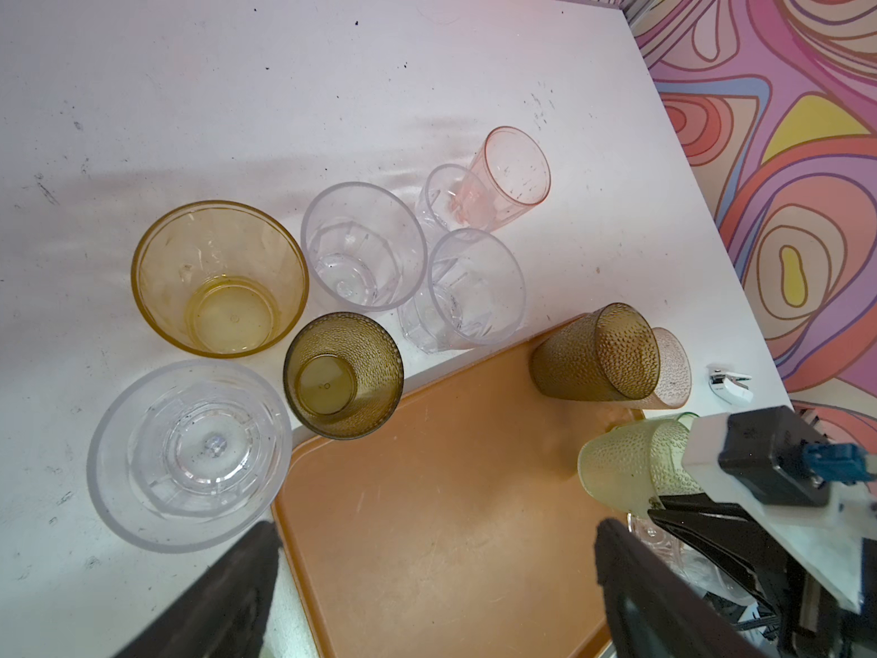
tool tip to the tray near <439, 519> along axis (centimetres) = 15.1
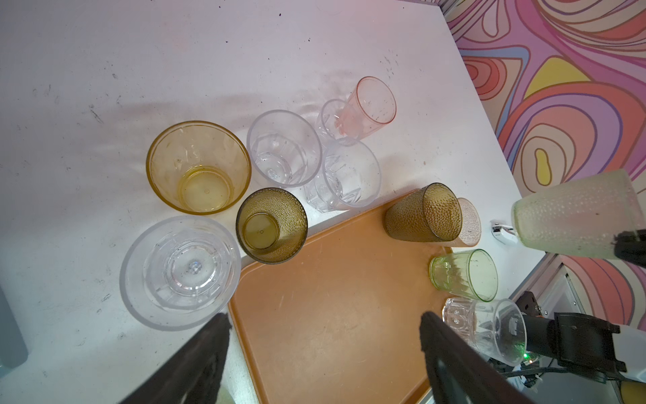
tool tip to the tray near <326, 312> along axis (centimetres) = 15.1
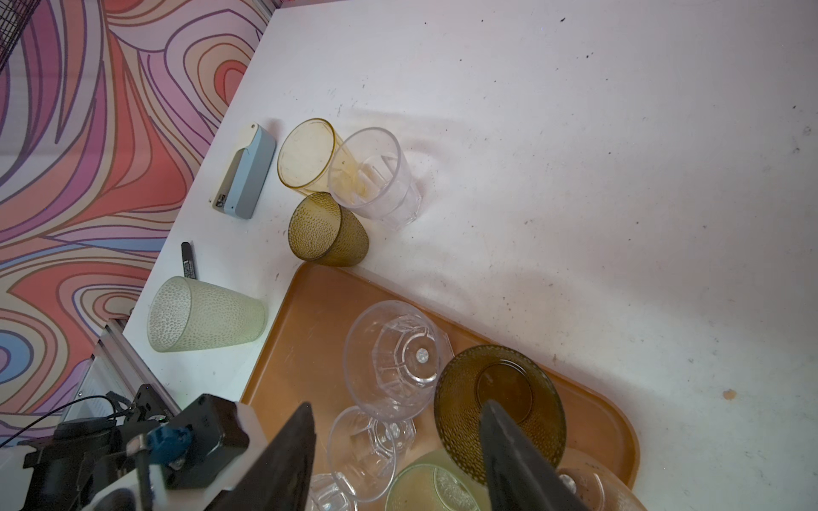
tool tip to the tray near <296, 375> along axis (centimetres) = 19.7
